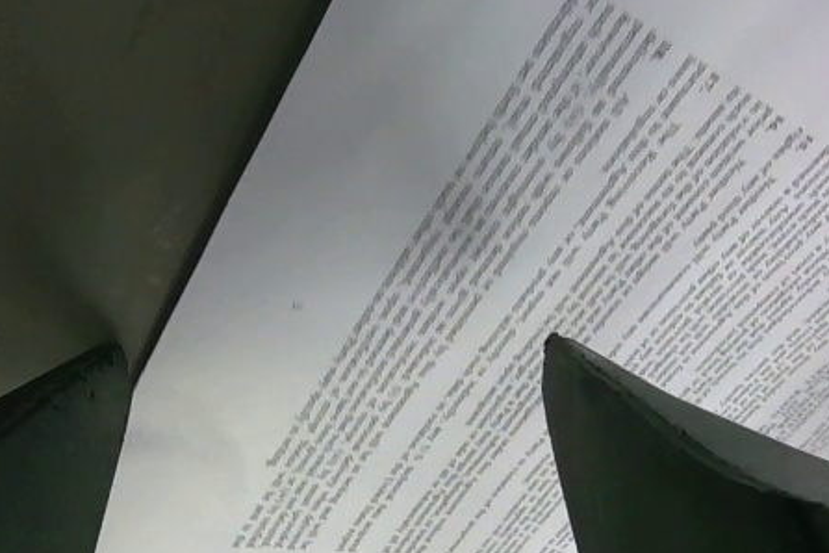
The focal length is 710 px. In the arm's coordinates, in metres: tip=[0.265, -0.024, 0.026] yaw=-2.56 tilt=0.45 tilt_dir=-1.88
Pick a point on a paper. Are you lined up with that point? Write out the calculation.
Paper: at (586, 110)
Going straight down, the gripper lands at: (306, 315)
Error right in the image ≈ 0.064 m
Error up in the image ≈ 0.041 m
Image right, in the arm's axes = (cos(yaw), sin(yaw)) = (cos(-2.56), sin(-2.56)) = (-0.836, -0.549)
Image up, in the arm's axes = (-sin(yaw), cos(yaw)) = (0.549, -0.836)
Move = error right × image right + error up × image up = 0.064 × (-0.836, -0.549) + 0.041 × (0.549, -0.836) = (-0.031, -0.069) m
Target = tip + move = (0.265, -0.024) + (-0.031, -0.069) = (0.234, -0.093) m
Distance to move = √((-0.031)² + (-0.069)²) = 0.076 m
Lined up (within 0.02 m)? 0.076 ≥ 0.02, so no
